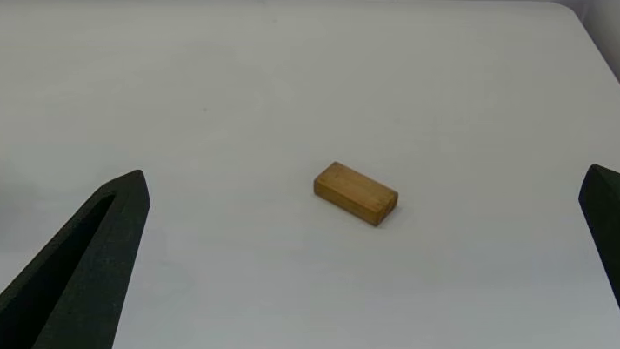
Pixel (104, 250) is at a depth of 10 cm.
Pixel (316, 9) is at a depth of 72 cm.
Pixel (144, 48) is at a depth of 64 cm.
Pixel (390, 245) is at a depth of 41 cm.
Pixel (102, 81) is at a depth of 59 cm.
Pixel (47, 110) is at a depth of 55 cm.
